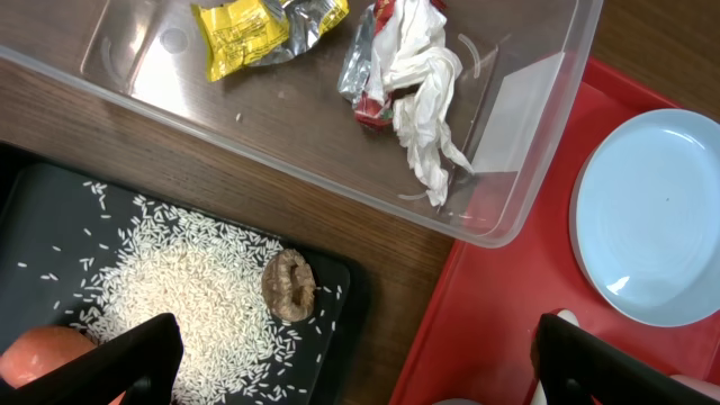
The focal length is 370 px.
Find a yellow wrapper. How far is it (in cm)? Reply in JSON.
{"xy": [243, 26], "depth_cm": 25.0}
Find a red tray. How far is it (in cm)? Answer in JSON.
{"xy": [503, 285], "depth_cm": 30.7}
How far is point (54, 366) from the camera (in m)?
0.228
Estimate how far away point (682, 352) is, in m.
0.334
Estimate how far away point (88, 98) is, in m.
0.260
